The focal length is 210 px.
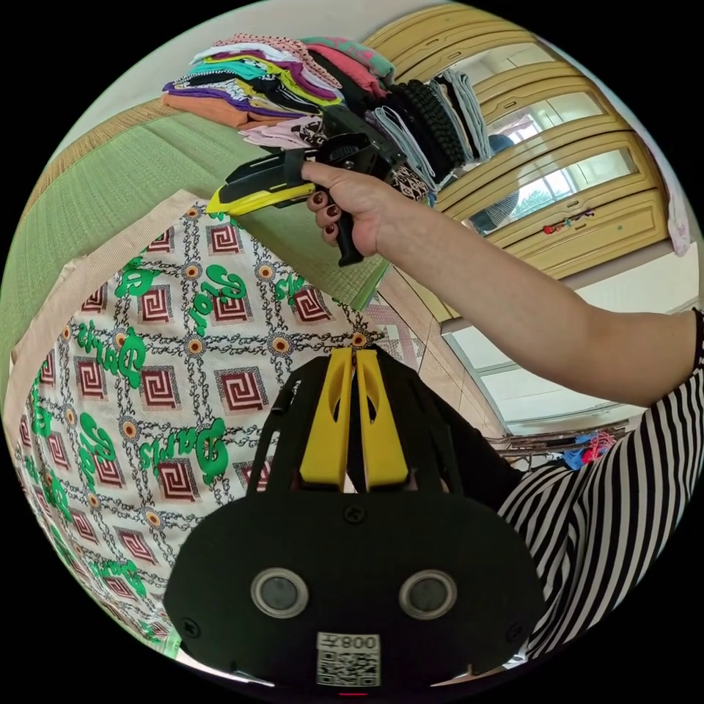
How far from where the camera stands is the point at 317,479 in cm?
6.1

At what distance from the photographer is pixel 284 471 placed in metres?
0.061

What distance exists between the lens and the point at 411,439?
0.239ft

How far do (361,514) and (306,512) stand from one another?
15 millimetres

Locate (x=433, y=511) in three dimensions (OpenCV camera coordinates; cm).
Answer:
(2.2, 4.3, 4.6)

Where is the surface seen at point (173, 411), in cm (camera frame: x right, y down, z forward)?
(-19.4, 5.9, 16.5)

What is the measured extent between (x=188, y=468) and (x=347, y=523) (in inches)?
8.45

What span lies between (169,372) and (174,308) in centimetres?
7.8

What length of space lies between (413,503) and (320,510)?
2.6cm

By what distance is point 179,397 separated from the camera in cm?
17.3

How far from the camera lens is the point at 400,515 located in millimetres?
46

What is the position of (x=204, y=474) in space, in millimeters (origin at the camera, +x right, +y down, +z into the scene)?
(-155, 122, 158)

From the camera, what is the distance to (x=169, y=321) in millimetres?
183

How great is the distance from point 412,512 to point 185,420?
0.233m

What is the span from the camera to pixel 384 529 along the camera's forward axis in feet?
0.140

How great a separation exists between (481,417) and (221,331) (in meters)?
2.407

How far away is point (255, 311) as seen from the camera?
0.229m

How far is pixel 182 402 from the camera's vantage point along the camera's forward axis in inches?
6.83
